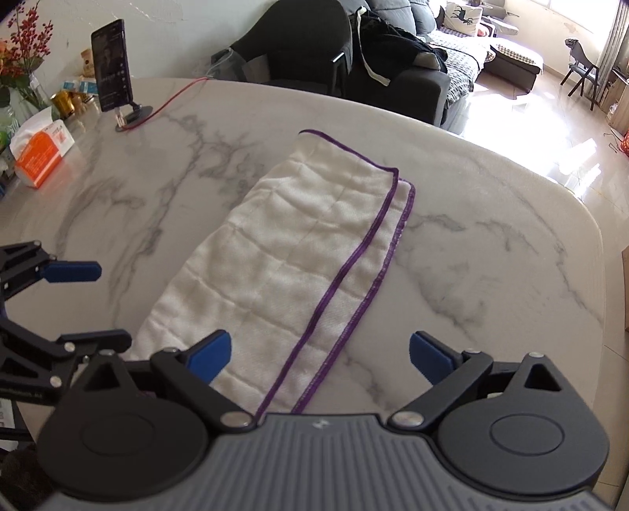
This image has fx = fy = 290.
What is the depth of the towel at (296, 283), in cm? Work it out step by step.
Real size ≈ 13.4 cm
Edge pixels: (212, 233), (358, 320)
Apparent size = √((358 − 212)² + (320 − 233)²) = 170 px
Depth = focal length × real size ÷ apparent size = 290 × 13.4 ÷ 170 = 22.9 cm
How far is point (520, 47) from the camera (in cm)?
192.2
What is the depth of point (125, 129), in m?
0.40
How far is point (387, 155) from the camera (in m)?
0.31
